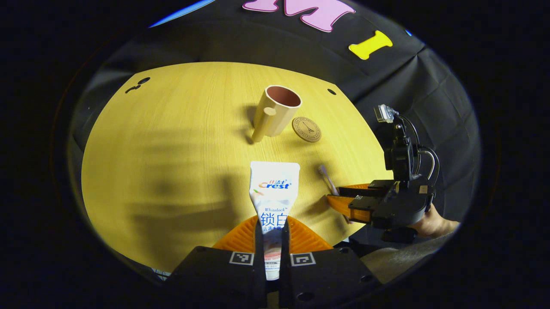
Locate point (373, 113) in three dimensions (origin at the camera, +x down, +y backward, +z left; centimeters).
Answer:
(-33.8, -70.7, -67.4)

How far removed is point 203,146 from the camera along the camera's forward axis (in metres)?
0.237

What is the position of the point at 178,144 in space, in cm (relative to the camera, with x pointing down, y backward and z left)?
(-2.8, -21.7, 18.3)

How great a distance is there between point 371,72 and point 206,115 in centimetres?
88.9

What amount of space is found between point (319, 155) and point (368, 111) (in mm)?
751

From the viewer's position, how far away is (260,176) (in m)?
0.133

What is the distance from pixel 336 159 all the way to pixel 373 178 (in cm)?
19.4

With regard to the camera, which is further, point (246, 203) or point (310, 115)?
point (310, 115)

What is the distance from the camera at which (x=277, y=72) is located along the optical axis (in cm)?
48.2

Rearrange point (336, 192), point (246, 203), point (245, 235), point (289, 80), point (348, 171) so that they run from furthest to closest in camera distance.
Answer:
point (289, 80), point (348, 171), point (336, 192), point (246, 203), point (245, 235)

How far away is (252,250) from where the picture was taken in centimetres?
7.8

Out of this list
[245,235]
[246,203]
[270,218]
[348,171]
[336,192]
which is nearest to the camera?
[245,235]

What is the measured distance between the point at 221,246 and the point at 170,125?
0.280m

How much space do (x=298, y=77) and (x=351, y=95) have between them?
0.462 metres

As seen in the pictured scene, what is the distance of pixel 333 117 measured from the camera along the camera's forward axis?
450 millimetres

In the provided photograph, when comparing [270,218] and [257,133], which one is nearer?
[270,218]

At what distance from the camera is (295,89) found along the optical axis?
45.1cm

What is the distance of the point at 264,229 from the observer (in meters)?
0.115

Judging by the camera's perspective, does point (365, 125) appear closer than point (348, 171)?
No

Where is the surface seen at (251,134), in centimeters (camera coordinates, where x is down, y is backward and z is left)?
(-5.8, -28.9, 4.8)

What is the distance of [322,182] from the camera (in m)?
0.294

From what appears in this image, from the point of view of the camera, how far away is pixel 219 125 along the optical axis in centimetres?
27.1

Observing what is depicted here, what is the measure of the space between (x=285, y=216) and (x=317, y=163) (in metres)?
0.220
